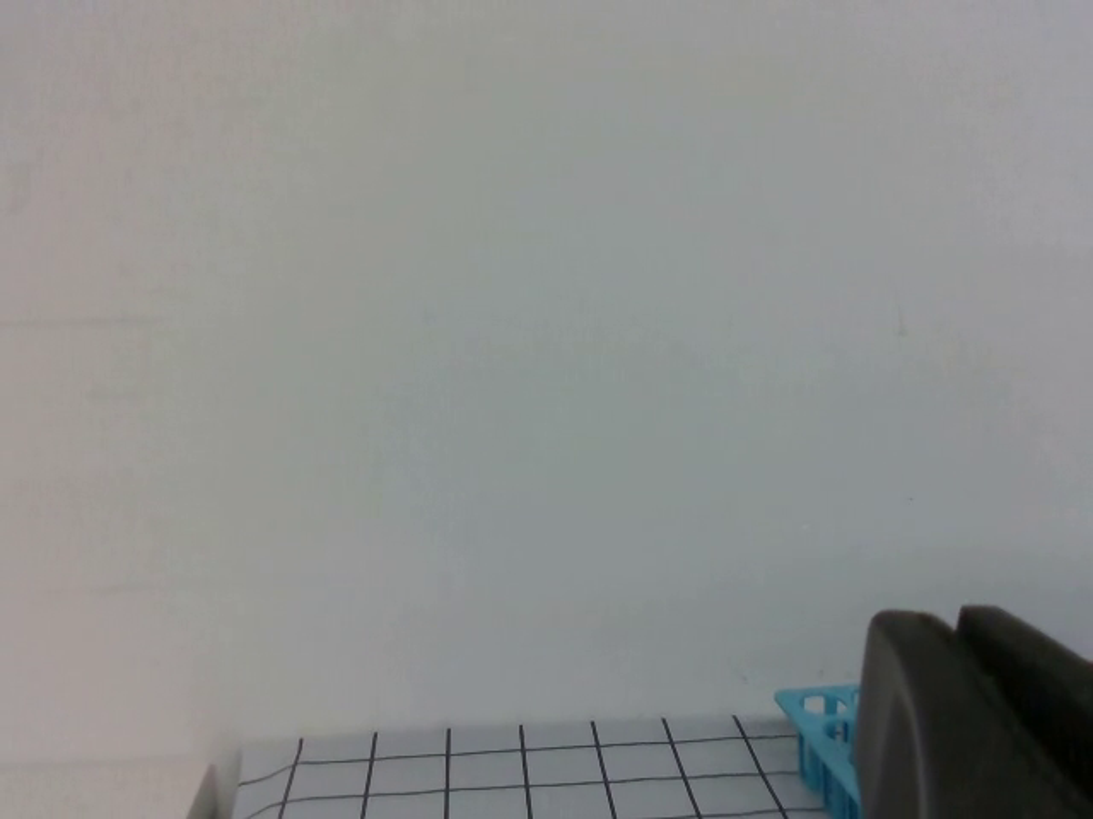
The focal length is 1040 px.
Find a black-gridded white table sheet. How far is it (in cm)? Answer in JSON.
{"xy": [514, 770], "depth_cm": 62.8}
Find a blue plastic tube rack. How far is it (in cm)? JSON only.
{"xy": [815, 726], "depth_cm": 59.0}
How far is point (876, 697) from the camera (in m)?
0.110
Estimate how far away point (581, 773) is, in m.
0.624
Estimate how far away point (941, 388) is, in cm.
65.2
